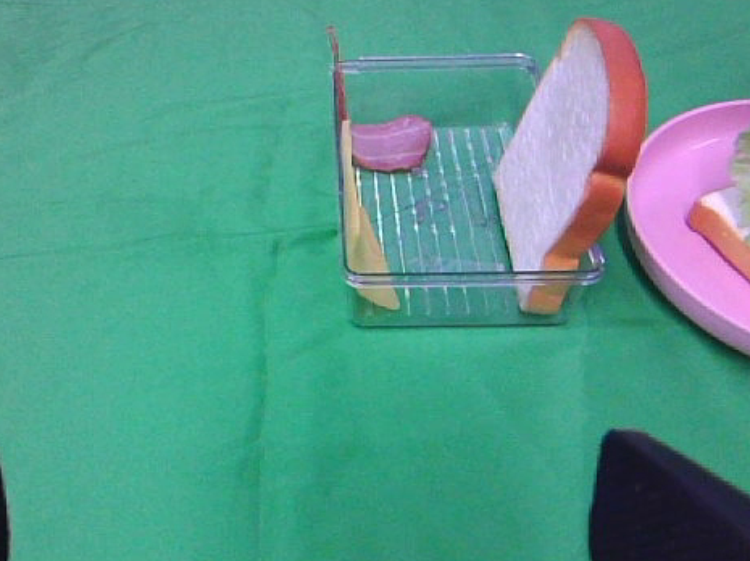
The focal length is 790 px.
(1) How much approach distance remains between the fingertips and the bread slice seen at (570, 155)? In centimeters, please.
Solution: 29.1 cm forward.
(2) How far laterally do the gripper fingers have to travel to be aligned with the bread slice seen at (570, 155)? In centimeters, please.
Solution: Should be 14.0 cm to the right.
